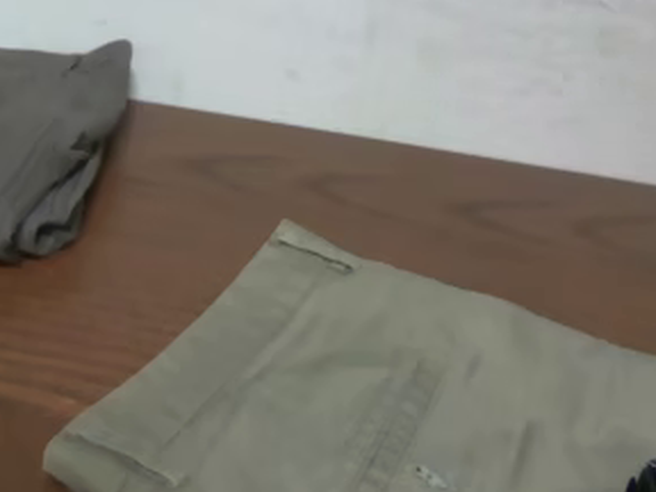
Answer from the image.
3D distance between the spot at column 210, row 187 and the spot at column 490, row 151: 254 mm.
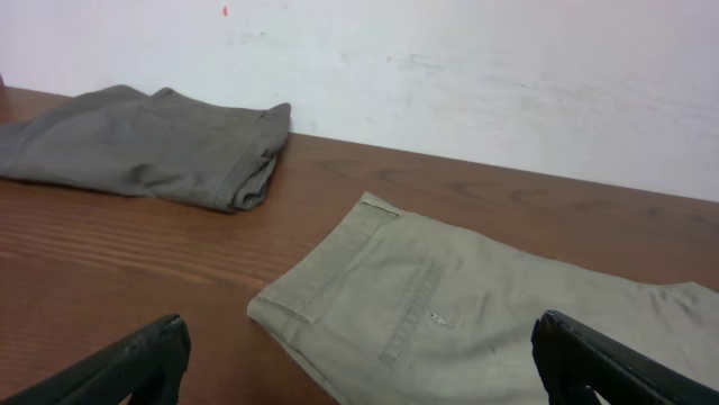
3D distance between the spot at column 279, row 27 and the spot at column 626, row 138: 573 mm.
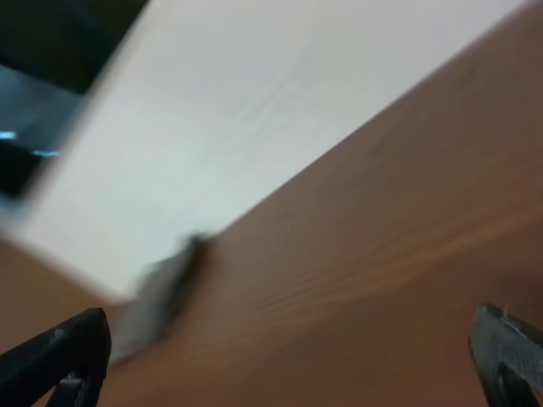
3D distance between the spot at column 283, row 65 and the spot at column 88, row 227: 648 mm.
